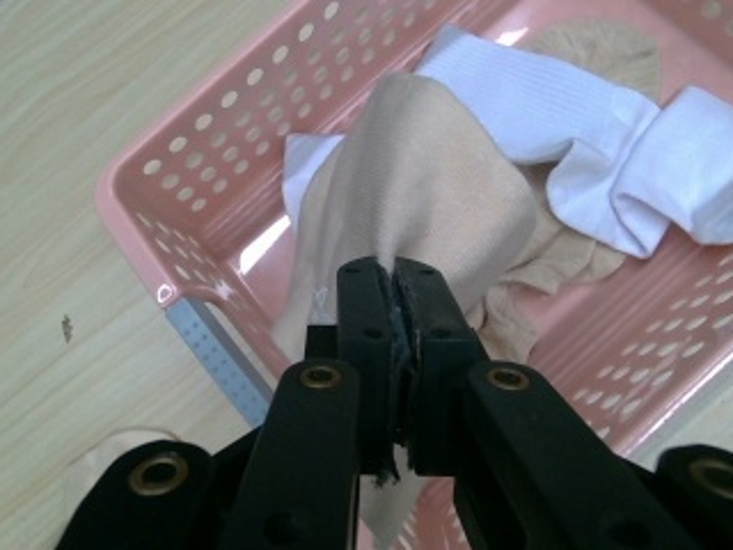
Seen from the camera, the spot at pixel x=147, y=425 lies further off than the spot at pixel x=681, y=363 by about 8.4 centimetres.
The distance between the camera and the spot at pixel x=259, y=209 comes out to 27.4 centimetres.
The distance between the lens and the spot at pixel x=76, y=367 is 27.2 centimetres.
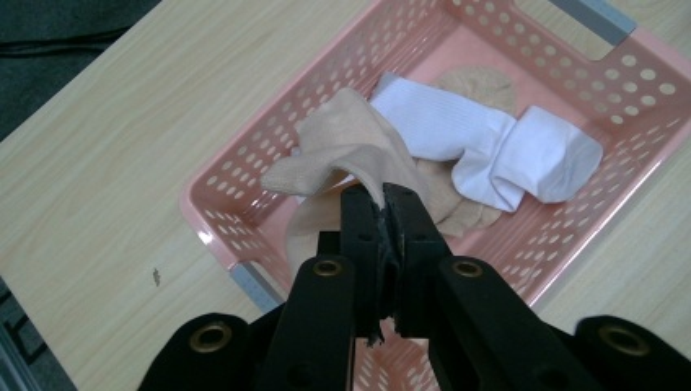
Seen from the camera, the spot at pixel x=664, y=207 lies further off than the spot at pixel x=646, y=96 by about 3.8 centimetres.
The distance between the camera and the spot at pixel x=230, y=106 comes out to 33.7 centimetres.
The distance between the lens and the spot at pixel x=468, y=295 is 6.5 centimetres.
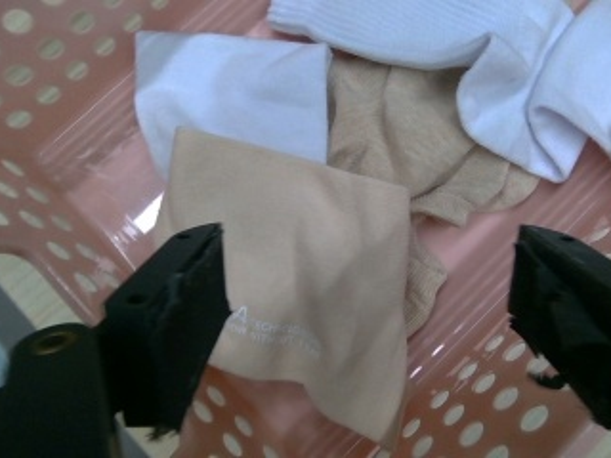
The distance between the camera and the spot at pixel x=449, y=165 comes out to 16.1 centimetres.
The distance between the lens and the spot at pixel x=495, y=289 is 17.4 centimetres.
